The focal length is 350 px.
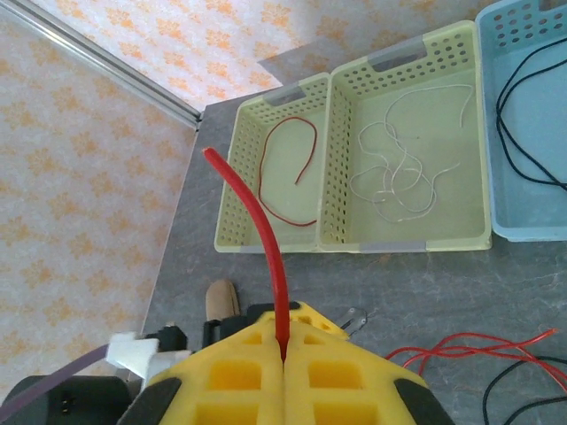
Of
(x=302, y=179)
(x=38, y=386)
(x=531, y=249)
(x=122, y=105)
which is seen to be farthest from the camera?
(x=122, y=105)

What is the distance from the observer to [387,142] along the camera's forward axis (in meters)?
0.542

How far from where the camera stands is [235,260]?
673 millimetres

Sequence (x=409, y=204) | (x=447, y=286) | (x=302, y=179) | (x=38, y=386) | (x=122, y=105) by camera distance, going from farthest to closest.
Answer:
(x=122, y=105) → (x=302, y=179) → (x=409, y=204) → (x=447, y=286) → (x=38, y=386)

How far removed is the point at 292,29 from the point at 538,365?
57.8 cm

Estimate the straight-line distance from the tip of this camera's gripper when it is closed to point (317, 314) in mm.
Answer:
161

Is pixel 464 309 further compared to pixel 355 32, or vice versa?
pixel 355 32

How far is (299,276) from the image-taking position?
57.3cm

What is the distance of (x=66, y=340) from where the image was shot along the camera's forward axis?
726 mm

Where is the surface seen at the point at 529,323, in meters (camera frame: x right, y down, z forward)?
(0.265, 0.125, 0.376)

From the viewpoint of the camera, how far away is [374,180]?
0.535m

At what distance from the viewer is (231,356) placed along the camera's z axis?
0.235 ft

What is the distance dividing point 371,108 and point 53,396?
1.794 feet

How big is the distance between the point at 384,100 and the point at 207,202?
16.93 inches

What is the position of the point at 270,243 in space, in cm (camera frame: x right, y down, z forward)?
(-0.4, 0.9, 9.0)

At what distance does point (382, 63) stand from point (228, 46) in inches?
12.20

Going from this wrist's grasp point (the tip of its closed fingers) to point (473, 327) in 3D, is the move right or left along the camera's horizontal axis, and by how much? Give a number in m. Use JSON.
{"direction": "right", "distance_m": 0.220}

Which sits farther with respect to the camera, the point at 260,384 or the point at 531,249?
the point at 531,249

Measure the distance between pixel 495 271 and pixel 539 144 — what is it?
6.45 inches

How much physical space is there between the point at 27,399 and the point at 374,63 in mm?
536

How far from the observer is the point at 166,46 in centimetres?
69.9

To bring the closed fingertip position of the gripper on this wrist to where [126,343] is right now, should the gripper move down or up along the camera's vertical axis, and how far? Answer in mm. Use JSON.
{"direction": "down", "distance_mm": 40}

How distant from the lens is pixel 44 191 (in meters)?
0.693

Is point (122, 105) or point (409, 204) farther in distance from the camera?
point (122, 105)

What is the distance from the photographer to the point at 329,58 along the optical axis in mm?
635

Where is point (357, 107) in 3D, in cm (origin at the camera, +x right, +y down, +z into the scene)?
(12.0, -17.5, 59.2)

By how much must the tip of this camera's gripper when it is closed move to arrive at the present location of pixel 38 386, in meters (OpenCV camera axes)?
(-0.149, 0.071, 0.113)
